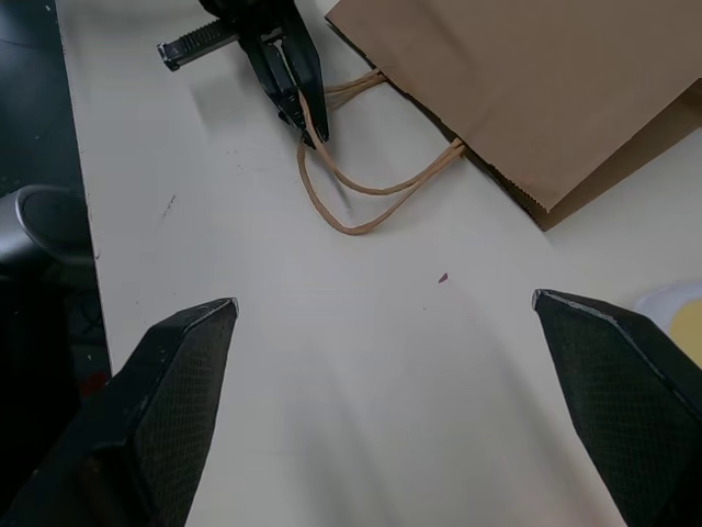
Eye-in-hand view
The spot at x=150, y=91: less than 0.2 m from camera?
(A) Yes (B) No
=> B
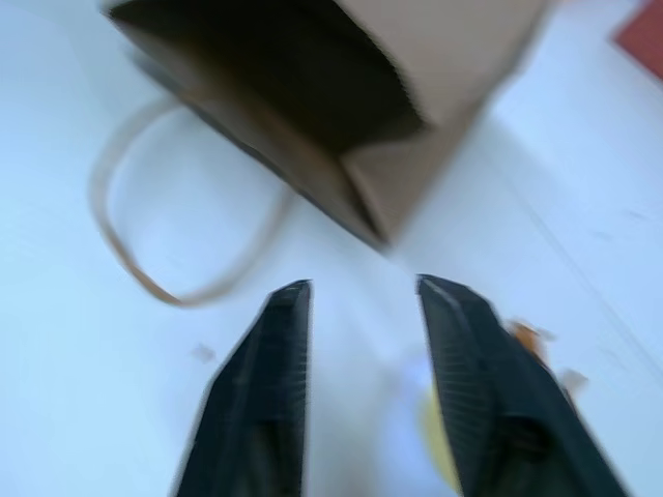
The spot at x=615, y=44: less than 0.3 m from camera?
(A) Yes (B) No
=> B
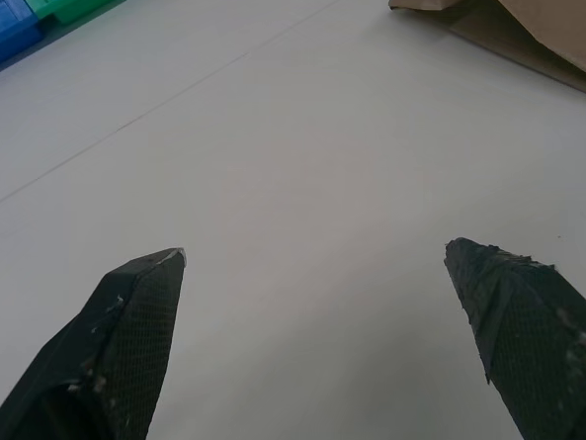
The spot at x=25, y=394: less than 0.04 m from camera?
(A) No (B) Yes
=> A
